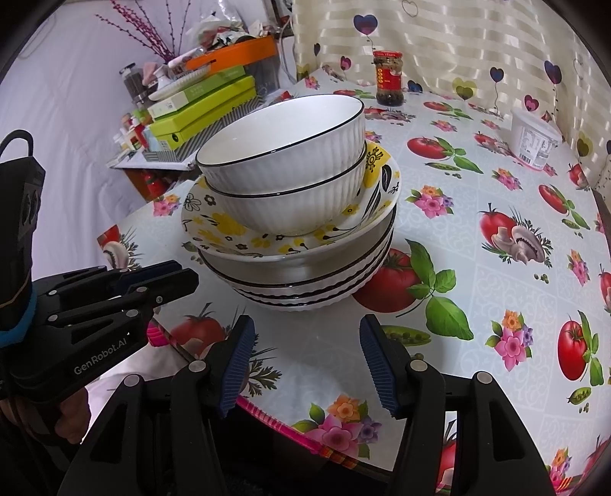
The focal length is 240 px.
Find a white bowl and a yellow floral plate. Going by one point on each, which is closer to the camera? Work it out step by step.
White bowl: pixel (293, 212), depth ≈ 13.2 cm
Yellow floral plate: pixel (223, 238), depth ≈ 17.9 cm
Depths: 13.2 < 17.9
Closer: white bowl
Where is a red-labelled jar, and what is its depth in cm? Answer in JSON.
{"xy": [389, 71], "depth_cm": 35.5}
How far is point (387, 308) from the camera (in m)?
0.187
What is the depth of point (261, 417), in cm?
15.0
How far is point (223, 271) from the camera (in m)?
0.151
